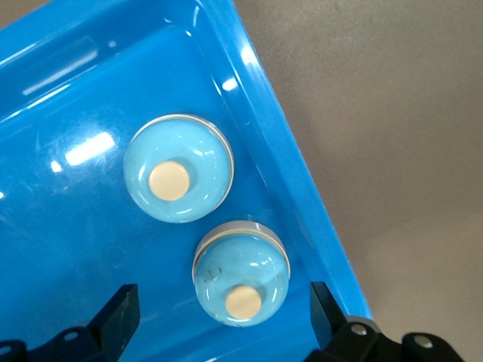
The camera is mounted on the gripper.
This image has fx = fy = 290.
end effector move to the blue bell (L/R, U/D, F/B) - Right 1.0 cm, up 0.3 cm and back 0.1 cm.
